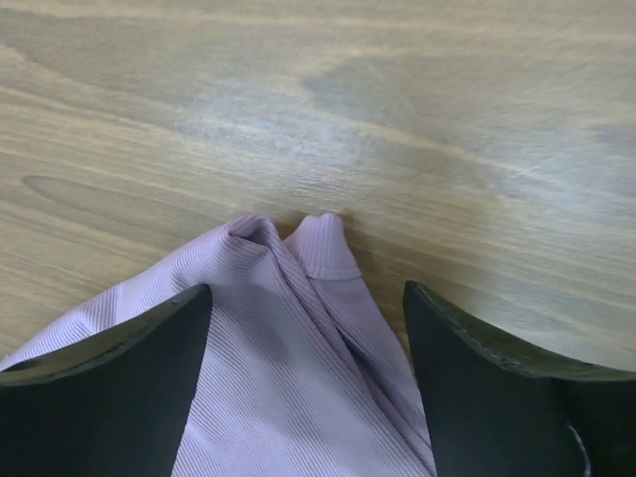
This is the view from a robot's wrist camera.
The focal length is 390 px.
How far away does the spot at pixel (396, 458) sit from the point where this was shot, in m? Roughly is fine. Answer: 0.14 m
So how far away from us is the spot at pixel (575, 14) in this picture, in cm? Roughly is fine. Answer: 13 cm
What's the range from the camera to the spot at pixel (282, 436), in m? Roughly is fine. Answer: 0.16 m
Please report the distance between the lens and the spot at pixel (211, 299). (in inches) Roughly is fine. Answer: 6 in
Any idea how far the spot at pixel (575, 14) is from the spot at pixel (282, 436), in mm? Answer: 190 mm
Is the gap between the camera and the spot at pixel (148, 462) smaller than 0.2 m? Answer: yep
